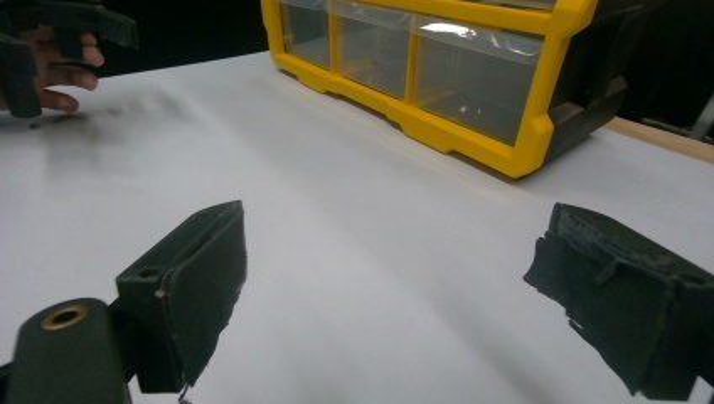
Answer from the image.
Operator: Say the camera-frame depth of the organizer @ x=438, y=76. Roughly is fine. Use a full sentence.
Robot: The picture puts the organizer @ x=438, y=76 at a depth of 0.31 m.
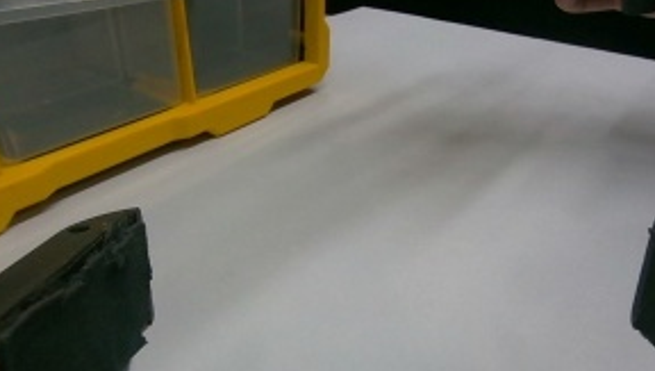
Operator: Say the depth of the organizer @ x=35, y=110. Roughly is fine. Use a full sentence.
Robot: The picture puts the organizer @ x=35, y=110 at a depth of 0.26 m.
